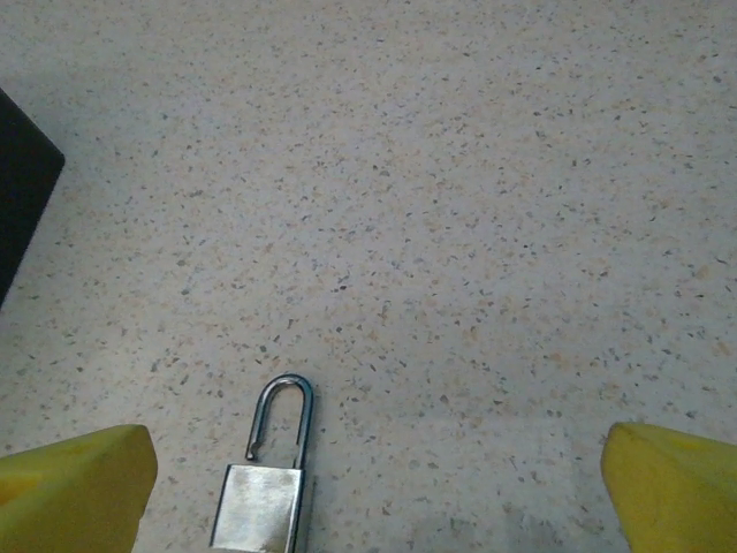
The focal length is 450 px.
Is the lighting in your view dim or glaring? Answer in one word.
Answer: Dim
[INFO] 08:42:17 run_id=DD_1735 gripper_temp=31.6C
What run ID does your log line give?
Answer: The run ID in the log line is DD_1735.
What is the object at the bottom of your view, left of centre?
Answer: It is a silver-coloured metal padlock with its shackle open.
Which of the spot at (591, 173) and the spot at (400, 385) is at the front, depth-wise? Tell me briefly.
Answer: The spot at (400, 385).
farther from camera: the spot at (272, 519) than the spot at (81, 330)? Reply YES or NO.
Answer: NO.
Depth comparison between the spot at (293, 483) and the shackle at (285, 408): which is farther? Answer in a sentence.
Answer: The shackle at (285, 408) is more distant.
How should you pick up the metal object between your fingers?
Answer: Grip it firmly by the sides of its solid body, since the metal is smooth and could slip.
